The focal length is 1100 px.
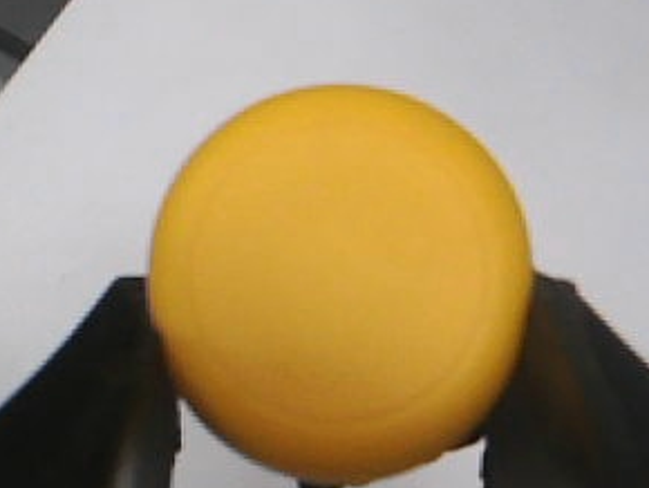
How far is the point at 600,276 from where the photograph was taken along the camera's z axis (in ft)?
0.932

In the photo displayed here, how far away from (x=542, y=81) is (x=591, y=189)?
0.032 m

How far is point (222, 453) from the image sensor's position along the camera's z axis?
0.858ft

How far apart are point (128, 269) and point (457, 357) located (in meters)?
0.173

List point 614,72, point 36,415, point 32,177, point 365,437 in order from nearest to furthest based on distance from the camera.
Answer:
point 36,415, point 365,437, point 32,177, point 614,72

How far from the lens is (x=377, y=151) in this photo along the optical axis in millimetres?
116

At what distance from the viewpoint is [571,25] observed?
30.3 centimetres

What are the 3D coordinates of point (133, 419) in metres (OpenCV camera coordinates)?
(-0.015, 0.014, 0.090)

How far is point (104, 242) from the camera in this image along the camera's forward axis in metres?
0.272

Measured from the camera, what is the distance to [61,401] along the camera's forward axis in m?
0.086

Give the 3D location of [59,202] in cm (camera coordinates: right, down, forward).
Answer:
(-6.6, -1.0, 27.4)

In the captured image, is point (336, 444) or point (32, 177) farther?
point (32, 177)

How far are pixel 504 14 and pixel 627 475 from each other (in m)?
0.239

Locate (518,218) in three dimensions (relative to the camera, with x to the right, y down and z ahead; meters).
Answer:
(0.021, -0.003, 0.117)

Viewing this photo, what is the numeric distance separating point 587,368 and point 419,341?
0.020 meters

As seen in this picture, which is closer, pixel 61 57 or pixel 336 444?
pixel 336 444

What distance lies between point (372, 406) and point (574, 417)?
25 millimetres

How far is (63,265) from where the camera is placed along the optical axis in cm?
27.0

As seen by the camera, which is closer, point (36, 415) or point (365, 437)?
point (36, 415)

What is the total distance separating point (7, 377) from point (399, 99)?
0.168 m

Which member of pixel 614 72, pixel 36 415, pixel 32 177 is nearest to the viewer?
pixel 36 415

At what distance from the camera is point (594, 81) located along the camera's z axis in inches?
11.76

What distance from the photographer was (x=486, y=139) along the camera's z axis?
288 millimetres
